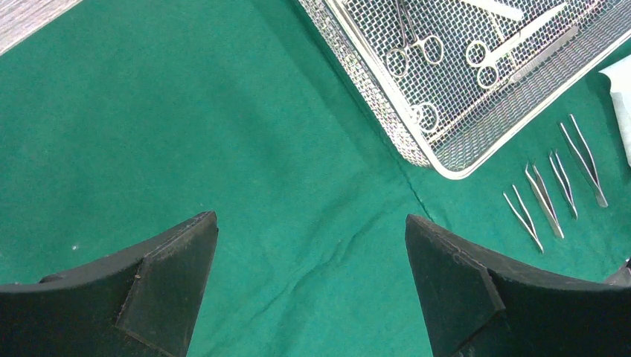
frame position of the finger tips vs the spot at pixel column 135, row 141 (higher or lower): lower
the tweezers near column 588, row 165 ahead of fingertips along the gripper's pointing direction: 0.188 meters
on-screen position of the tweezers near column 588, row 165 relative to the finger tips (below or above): above
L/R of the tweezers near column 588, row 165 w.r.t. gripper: right
